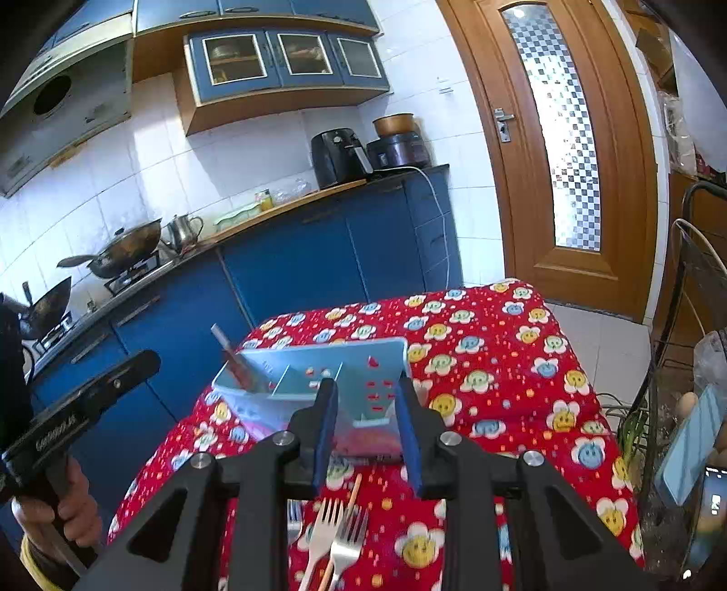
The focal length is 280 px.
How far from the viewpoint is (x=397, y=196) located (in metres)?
1.153

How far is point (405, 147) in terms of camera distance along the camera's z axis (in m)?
1.225

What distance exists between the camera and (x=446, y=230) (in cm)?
146.1

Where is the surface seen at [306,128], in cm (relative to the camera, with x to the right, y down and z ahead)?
(-32.1, -104.7, 128.0)

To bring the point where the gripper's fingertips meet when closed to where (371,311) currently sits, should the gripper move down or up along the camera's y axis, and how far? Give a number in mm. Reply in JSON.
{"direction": "up", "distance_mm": 45}

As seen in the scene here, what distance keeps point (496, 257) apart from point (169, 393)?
164.5 cm

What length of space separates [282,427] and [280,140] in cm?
144.8

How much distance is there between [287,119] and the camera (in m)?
1.192

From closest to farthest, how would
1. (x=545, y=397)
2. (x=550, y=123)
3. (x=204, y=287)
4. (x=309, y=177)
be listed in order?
(x=545, y=397), (x=204, y=287), (x=550, y=123), (x=309, y=177)

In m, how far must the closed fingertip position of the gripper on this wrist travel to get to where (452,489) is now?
0.071

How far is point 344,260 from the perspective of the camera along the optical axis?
1023mm

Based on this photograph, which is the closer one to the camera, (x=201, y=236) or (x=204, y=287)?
(x=204, y=287)

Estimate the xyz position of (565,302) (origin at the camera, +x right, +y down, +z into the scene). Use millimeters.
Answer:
(1086, -74, 1222)

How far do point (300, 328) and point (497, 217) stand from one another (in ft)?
4.155

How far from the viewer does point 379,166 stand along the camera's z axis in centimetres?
133.7

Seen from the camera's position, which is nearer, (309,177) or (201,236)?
(201,236)

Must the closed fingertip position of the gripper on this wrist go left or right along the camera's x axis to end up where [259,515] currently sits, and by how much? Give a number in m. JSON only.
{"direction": "left", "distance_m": 0.025}

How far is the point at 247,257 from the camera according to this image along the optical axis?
0.768m

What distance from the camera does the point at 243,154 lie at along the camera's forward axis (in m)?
1.100

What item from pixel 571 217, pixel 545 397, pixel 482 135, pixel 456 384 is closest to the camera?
pixel 545 397

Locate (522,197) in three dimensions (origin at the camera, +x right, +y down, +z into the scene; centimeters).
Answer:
(78.8, -59.2, 113.9)

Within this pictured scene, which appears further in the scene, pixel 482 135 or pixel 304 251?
pixel 482 135

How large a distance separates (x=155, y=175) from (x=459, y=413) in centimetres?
136.7

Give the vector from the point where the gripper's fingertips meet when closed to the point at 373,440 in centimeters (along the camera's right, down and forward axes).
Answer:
(0.7, 7.2, 9.6)

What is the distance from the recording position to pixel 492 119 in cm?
100.1

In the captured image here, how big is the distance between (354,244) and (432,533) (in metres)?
0.986

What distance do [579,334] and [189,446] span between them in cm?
146.9
